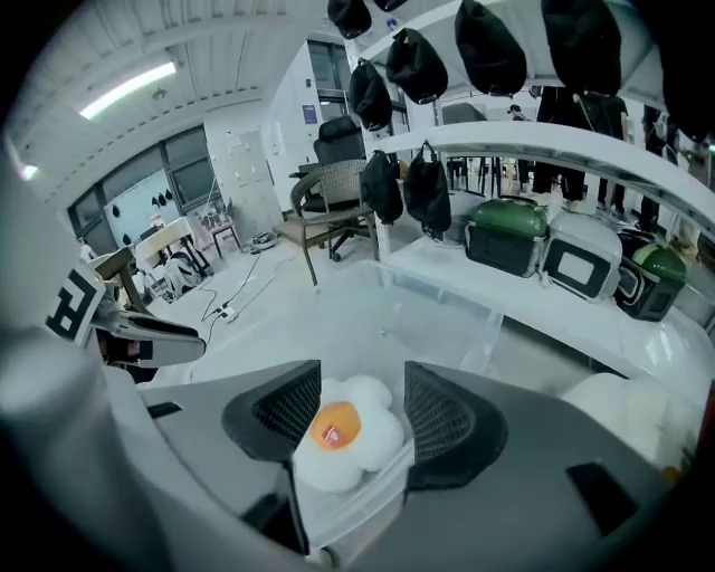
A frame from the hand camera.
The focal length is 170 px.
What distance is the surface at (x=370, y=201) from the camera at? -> 58.7 centimetres
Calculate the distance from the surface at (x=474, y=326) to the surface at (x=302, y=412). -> 40.0 centimetres
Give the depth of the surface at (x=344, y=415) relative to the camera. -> 36.9 centimetres
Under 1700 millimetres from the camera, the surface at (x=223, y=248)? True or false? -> False
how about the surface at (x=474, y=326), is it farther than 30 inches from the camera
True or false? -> False
